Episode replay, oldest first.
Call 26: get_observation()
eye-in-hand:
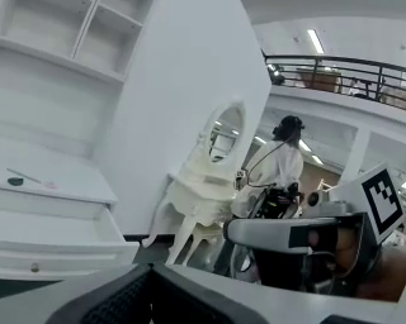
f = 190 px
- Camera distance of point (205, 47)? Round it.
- ~58 in
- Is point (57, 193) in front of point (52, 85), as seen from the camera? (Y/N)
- Y
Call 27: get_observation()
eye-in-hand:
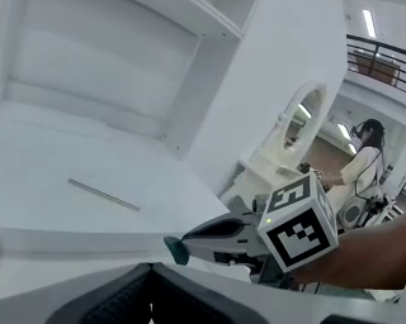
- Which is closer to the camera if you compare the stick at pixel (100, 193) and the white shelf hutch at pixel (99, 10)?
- The stick
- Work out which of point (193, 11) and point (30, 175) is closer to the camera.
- Point (30, 175)
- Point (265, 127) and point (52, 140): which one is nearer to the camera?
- Point (52, 140)
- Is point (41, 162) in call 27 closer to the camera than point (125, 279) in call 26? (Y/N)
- N
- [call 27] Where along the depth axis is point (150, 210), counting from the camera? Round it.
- ~15 in
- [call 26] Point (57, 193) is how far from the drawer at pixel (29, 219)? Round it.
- ~6 in
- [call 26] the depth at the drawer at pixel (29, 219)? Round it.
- ~19 in
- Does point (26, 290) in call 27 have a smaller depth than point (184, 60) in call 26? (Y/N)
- Y
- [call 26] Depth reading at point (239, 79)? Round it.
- ~73 in
